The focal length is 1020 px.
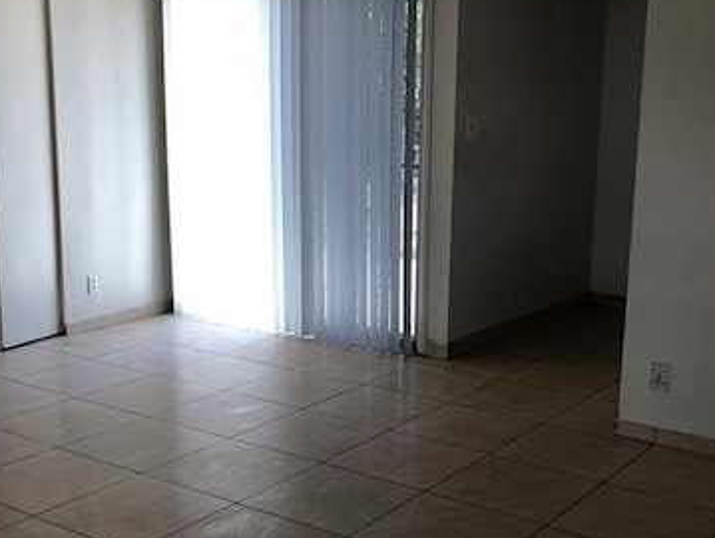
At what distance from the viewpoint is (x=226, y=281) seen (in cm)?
635

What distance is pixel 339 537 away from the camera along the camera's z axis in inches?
132

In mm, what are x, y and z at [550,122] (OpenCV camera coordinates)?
(1199, -905, 6314)

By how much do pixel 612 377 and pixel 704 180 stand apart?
1.54 meters

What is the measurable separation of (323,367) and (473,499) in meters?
1.89

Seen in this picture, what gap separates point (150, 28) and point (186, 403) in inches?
105

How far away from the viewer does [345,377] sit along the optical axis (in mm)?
5240

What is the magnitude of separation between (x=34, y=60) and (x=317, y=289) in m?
2.00

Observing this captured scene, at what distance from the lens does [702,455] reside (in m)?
4.12

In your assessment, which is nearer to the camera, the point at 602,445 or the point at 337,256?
the point at 602,445

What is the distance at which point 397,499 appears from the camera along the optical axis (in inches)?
144

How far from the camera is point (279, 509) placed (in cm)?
358

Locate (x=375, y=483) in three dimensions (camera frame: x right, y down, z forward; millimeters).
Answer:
(68, 813, 3819)

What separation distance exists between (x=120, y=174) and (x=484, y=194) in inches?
88.3

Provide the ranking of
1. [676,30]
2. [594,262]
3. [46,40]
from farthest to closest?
[594,262] > [46,40] > [676,30]

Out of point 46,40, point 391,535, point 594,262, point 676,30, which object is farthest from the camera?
point 594,262

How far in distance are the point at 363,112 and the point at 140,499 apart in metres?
2.64

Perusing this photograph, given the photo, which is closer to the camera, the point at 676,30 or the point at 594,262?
the point at 676,30

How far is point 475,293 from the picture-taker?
5716 millimetres

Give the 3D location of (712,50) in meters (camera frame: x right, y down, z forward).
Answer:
(1.37, -0.84, 3.93)

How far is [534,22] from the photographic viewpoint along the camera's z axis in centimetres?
598

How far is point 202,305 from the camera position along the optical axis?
6.54m

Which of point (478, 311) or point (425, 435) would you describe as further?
point (478, 311)
